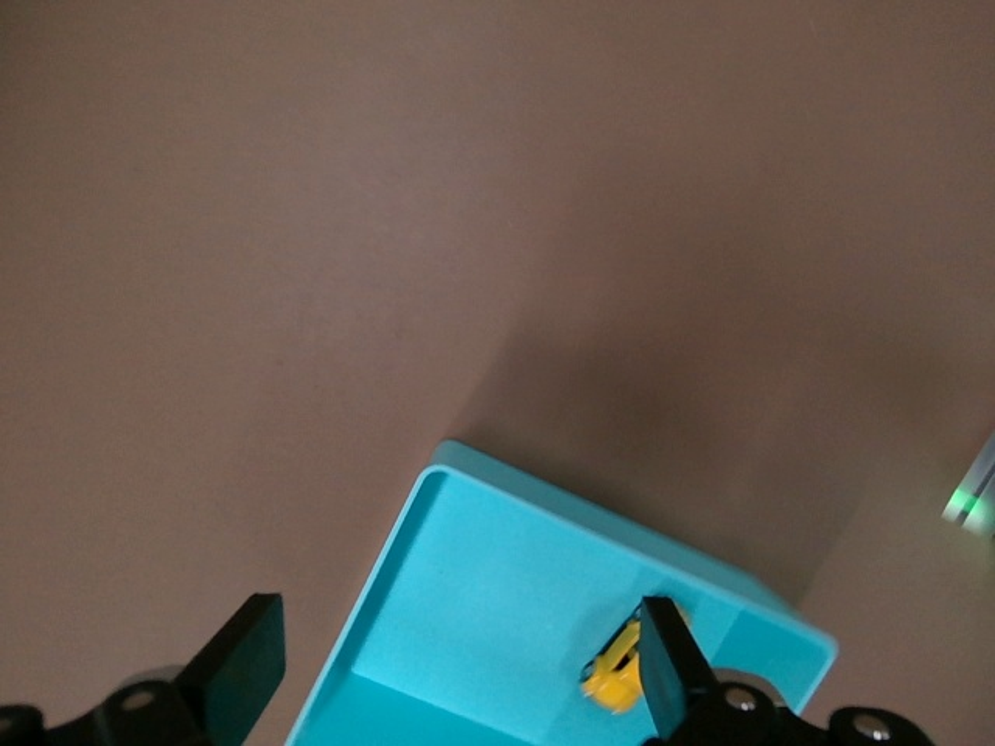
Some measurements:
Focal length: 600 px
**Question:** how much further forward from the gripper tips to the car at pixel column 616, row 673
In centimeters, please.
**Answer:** 30.7 cm

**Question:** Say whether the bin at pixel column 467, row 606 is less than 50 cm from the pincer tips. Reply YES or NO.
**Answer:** YES

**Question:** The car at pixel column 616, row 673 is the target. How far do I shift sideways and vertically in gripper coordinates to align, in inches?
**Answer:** Right 4.0 in, then down 8.1 in

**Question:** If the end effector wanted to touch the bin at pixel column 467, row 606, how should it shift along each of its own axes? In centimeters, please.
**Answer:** Left 1.9 cm, then down 15.0 cm, then forward 31.1 cm

